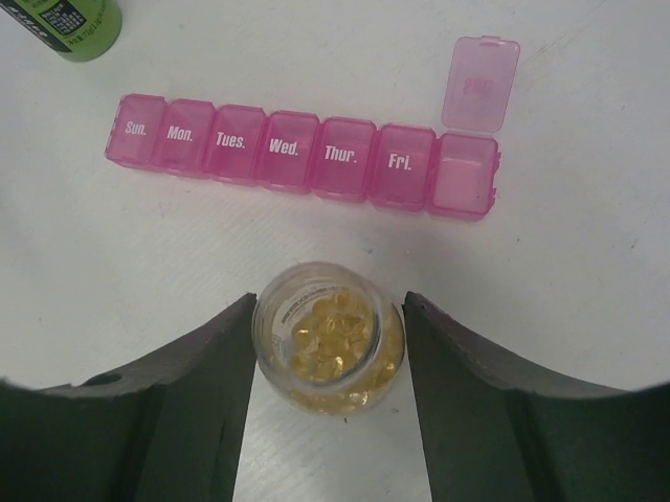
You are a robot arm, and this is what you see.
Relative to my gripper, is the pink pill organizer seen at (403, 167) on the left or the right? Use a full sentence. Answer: From the hand's current position, the pink pill organizer is to the right.
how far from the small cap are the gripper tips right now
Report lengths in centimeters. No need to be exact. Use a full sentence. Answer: The gap from the gripper tips to the small cap is around 13 cm.
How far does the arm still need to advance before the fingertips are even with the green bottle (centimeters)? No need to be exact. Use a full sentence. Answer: The forward offset of the green bottle from the gripper's fingertips along the approach axis is 17 cm.
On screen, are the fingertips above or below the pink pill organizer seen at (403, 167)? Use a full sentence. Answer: The fingertips appear below the pink pill organizer seen at (403, 167) in the photo.
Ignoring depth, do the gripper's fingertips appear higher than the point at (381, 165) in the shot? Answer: No.
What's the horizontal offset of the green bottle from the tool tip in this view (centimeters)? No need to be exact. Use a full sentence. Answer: With respect to the gripper tips, the lateral displacement of the green bottle is 15 cm left.
